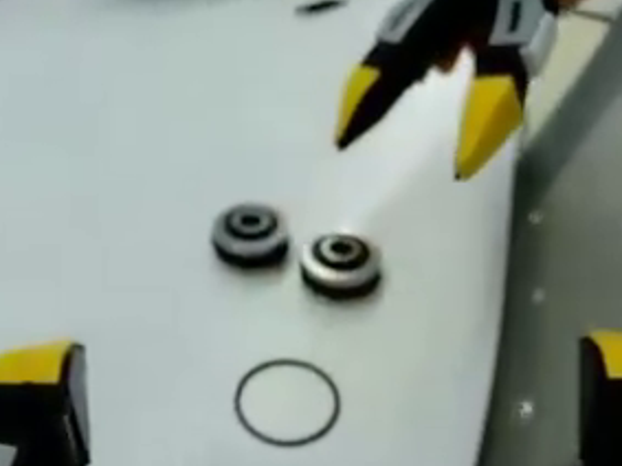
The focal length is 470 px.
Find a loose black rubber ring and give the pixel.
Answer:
[286,398]

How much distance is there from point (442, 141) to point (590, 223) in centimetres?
15.1

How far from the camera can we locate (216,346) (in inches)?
8.47

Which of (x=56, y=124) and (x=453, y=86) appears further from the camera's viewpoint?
(x=453, y=86)

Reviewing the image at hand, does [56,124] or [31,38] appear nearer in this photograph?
[56,124]

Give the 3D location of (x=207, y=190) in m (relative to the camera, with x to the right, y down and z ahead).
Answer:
(-0.070, -0.028, 0.311)

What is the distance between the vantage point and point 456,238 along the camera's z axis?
0.281 metres

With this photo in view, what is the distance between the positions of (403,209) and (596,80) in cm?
18.7

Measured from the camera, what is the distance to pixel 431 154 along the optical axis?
0.358 m

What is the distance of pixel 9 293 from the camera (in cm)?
22.2

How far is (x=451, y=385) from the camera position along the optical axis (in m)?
0.202

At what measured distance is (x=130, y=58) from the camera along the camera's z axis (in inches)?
20.16

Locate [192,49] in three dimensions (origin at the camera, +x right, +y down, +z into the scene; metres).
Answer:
(-0.151, -0.224, 0.538)

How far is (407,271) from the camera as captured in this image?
0.259 m

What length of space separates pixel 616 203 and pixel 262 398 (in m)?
0.229

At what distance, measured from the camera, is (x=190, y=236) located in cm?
27.4

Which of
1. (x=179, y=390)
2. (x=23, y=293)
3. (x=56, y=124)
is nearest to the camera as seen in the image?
(x=179, y=390)

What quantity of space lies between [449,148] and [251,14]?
475 millimetres
